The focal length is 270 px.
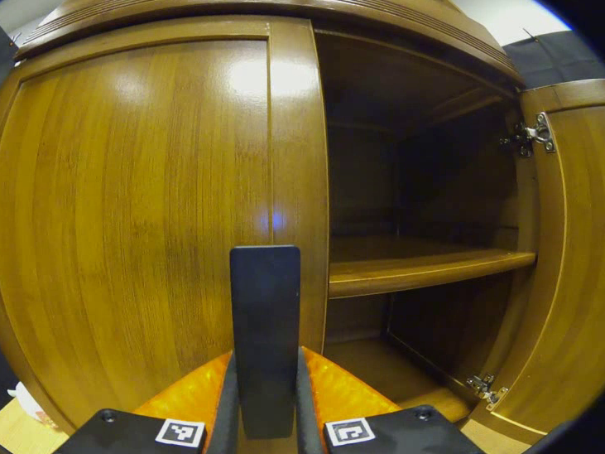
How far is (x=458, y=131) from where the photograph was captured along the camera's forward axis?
328 millimetres

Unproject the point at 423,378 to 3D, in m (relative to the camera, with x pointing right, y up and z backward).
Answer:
(0.233, -0.301, -0.371)

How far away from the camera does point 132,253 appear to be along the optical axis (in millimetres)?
128

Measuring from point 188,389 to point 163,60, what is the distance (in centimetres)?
21.2

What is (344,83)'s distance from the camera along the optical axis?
27.6 centimetres

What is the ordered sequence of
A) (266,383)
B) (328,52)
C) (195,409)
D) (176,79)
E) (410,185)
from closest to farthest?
(195,409) < (266,383) < (176,79) < (328,52) < (410,185)

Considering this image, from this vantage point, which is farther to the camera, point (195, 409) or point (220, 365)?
point (220, 365)

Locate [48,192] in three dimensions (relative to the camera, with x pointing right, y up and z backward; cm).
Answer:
(-15.8, 2.7, -10.8)

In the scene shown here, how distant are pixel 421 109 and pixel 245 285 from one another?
38.8 cm

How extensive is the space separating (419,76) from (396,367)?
522mm

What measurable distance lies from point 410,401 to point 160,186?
46.3 cm

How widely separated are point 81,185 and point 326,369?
0.178 m

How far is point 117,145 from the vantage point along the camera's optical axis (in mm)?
122

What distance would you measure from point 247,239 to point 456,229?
34.3 centimetres

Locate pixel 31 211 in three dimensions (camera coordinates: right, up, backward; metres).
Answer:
(-0.174, 0.013, -0.104)

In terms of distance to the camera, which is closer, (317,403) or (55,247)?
(317,403)

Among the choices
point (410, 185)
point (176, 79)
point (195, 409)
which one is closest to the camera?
point (195, 409)

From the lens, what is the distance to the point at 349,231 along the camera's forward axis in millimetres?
498

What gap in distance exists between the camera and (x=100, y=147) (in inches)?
4.65

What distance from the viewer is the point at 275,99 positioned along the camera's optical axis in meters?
0.143

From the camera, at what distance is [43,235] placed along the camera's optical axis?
108 mm

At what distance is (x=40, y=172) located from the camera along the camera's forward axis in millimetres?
105

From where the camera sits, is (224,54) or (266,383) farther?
(224,54)
